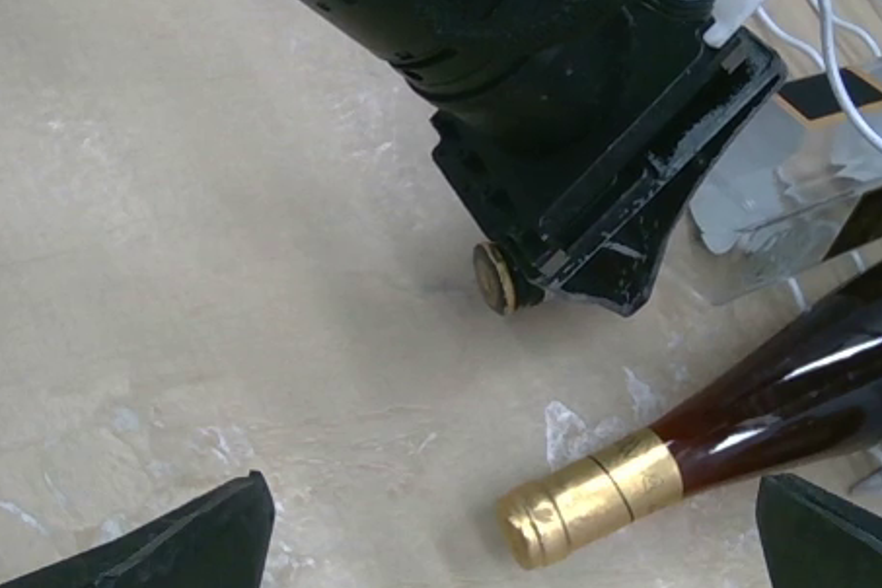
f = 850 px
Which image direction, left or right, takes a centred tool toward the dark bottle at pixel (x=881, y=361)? right
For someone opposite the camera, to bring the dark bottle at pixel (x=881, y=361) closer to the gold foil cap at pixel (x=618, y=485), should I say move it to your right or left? right
